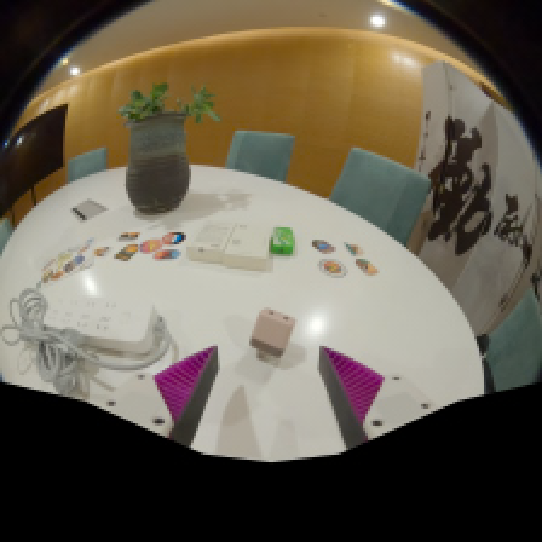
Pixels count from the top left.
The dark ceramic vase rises 26.5 cm from the tabletop.
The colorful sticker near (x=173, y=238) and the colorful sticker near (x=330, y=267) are 34.1 cm apart.
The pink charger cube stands 7.9 cm high.
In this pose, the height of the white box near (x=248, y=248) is 2.9 cm.
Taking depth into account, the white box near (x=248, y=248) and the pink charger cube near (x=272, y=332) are 21.3 cm apart.
